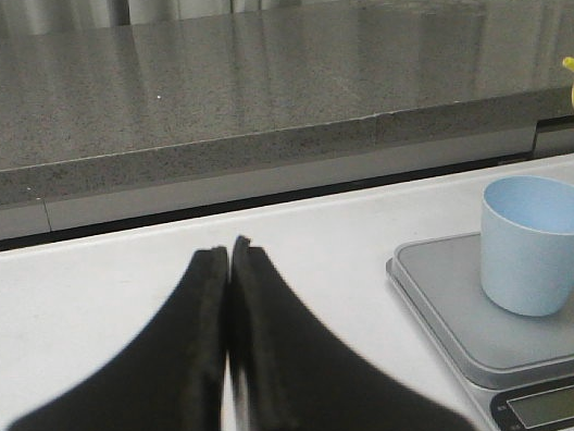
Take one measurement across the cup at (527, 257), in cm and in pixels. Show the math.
Physical span ≈ 10.1 cm
Endpoints: (527, 176), (527, 315)
Span in the image = 315 − 176 = 139 px
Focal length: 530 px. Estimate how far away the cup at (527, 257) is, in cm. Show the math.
Depth = focal length × physical span ÷ span in the image = 530 × 10.1 ÷ 139 = 38.5 cm
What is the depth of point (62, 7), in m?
1.103
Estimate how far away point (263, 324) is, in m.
0.083
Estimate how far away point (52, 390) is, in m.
0.404
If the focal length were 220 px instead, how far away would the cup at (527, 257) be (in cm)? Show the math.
Depth = focal length × physical span ÷ span in the image = 220 × 10.1 ÷ 139 = 16.0 cm
